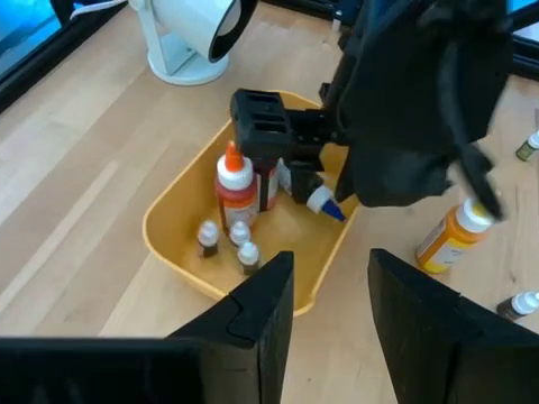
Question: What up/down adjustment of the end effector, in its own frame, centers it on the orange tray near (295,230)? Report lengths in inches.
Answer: You'd move 3.7in down.

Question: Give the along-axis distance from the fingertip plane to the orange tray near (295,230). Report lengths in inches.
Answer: 9.4in more.

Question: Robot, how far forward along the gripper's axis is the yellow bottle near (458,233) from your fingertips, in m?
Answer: Around 0.179m to go.

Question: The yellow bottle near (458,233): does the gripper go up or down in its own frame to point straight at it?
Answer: Go down.

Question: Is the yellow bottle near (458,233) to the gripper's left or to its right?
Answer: Right, judging by the image.

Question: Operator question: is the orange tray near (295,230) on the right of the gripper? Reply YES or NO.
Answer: NO

